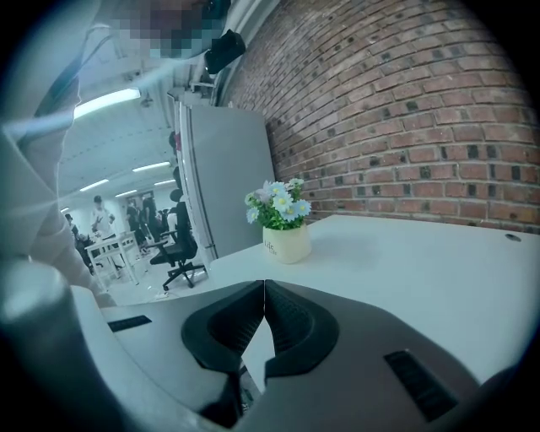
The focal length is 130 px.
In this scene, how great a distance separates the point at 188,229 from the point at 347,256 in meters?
1.709

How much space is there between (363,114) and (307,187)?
18.06 inches

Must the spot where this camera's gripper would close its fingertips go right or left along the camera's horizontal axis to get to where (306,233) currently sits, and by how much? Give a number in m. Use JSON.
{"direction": "right", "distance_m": 0.093}

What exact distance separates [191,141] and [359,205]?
885mm

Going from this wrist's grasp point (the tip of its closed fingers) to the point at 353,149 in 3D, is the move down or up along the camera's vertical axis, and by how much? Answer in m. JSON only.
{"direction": "up", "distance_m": 0.338}

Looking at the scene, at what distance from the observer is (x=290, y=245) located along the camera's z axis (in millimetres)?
264

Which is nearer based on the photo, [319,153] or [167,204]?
[319,153]

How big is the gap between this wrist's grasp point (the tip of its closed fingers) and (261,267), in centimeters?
18.5

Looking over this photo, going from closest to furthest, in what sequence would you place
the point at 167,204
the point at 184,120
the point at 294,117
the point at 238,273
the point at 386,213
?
the point at 238,273
the point at 386,213
the point at 184,120
the point at 294,117
the point at 167,204

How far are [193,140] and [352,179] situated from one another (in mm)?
810

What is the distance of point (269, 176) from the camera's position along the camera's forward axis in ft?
2.700

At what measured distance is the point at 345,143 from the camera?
1.513 feet

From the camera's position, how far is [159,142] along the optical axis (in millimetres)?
2287

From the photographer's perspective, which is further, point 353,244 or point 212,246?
point 212,246

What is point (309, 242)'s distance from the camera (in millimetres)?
285

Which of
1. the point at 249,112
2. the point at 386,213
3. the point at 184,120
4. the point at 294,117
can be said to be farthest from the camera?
the point at 249,112

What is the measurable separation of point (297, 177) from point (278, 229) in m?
0.582

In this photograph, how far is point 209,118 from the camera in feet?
1.917

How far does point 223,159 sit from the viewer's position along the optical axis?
65.8 cm

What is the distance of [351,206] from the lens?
1.717 feet

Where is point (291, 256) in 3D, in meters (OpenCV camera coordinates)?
(0.050, 0.085, 0.265)

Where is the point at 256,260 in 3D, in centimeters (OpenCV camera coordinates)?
(-3.1, 11.1, 31.4)

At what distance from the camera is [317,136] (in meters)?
0.561

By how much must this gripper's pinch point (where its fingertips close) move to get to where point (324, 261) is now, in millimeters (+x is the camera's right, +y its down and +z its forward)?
(129, 43, 148)

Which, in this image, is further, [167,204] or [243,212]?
[167,204]

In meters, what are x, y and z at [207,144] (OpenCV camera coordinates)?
(-0.335, -0.396, 0.602)

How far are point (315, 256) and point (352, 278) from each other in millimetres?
103
